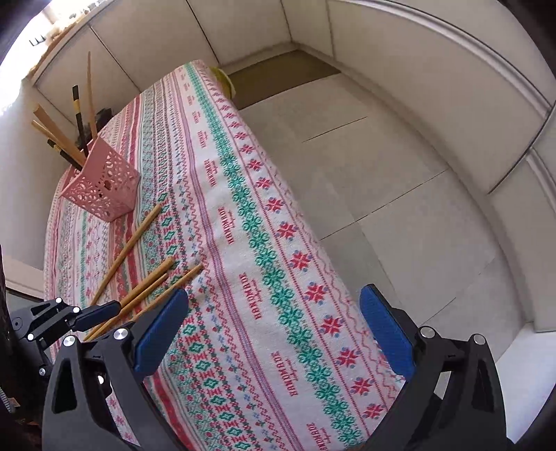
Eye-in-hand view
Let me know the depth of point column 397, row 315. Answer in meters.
I'd say 0.075 meters.
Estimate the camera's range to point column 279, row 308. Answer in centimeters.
The depth is 15.7 centimeters.
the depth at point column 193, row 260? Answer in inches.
Looks like 7.5 inches.
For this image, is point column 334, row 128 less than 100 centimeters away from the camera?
Yes.
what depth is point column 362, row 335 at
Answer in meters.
Maybe 0.139 meters.
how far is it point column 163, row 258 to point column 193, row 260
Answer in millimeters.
I get 43 millimeters.
